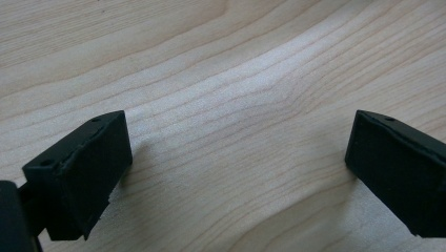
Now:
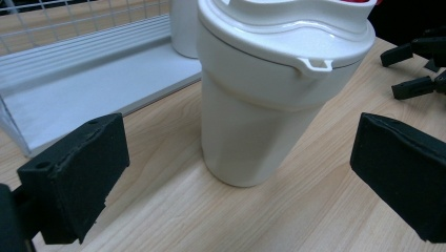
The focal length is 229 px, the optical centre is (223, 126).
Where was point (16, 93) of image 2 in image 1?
out of view
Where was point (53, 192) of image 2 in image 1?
on the gripper
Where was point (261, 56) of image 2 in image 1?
out of view
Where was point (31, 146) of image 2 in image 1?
out of view
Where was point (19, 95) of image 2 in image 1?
out of view
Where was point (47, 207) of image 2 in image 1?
on the gripper
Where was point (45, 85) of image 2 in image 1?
out of view
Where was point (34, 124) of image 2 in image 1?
out of view
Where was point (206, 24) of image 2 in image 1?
out of view
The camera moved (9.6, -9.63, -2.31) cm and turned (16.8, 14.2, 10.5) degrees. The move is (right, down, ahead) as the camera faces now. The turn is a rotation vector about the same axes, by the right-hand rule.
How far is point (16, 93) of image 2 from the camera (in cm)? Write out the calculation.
Same point in image 1: out of view, so can't triangulate
Estimated depth ≈ 22.0 cm
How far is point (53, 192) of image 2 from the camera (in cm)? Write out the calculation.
Same point in image 1: it moves with the camera, so can't triangulate
Estimated depth ≈ 5.7 cm
